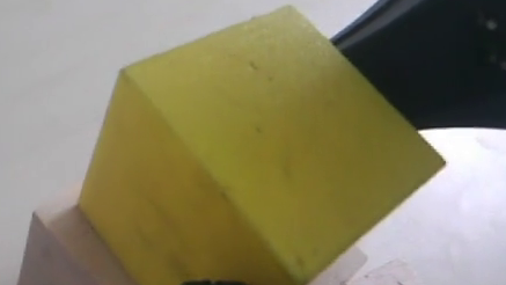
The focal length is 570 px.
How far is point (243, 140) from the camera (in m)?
0.122
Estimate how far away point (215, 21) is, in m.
0.363
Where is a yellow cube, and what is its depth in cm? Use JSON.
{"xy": [249, 156], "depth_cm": 12.1}
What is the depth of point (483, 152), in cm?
38.8
